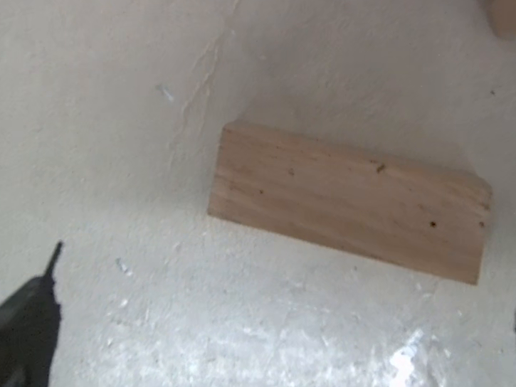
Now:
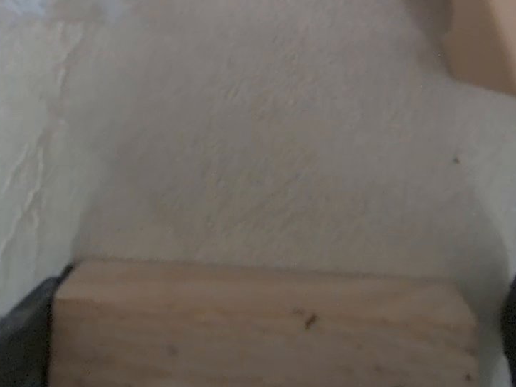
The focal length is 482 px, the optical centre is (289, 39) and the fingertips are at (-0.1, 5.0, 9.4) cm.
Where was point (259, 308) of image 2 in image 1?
[349, 155]
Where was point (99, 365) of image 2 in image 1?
[245, 173]
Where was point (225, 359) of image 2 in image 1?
[323, 184]
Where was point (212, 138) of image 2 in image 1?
[327, 54]
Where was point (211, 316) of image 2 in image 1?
[318, 154]
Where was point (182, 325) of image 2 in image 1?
[299, 158]
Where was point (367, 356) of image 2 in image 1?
[415, 197]
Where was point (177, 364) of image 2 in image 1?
[292, 181]
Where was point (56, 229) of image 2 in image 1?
[219, 100]
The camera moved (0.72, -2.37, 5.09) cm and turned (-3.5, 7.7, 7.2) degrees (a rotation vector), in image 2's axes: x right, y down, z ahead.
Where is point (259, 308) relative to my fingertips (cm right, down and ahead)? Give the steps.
Match in image 1: (349, 155)
Lens distortion: small
With the camera's turn undone = (349, 155) rotated by (3.5, -7.7, -7.2) degrees = (296, 119)
Shift in y = 119 - 308 = -189 px
Pixels from centre = 119 - 39 = 80 px
Depth = (focal length * move down - pixels from centre * move ahead) / shift = (482 * (-2.37) - 80 * 5.09) / (-189) = (-1142.34 - 407.2) / (-189) = -1549.54 / (-189) = 8.2 cm
Right of the camera ~ -0.5 cm
Down from the camera ~ 4.3 cm
Offset = (right, down, depth) - fingertips = (-0.5, 4.3, 8.2) - (-0.1, 5.0, 9.4) = (-0.4, -0.7, -1.2) cm
Between the fingers? maybe
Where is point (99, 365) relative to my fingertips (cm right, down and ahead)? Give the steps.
Match in image 1: (245, 173)
Lens distortion: small
With the camera's turn undone = (245, 173) rotated by (3.5, -7.7, -7.2) degrees = (195, 153)
Shift in y = 153 - 365 = -212 px
Pixels from centre = 153 - 39 = 114 px
Depth = (focal length * move down - pixels from centre * move ahead) / shift = (482 * (-2.37) - 114 * 5.09) / (-212) = (-1142.34 - 580.26) / (-212) = -1722.6 / (-212) = 8.1 cm
Right of the camera ~ -3.2 cm
Down from the camera ~ 5.1 cm
Offset = (right, down, depth) - fingertips = (-3.2, 5.1, 8.1) - (-0.1, 5.0, 9.4) = (-3.1, 0.1, -1.3) cm
Between the fingers? maybe
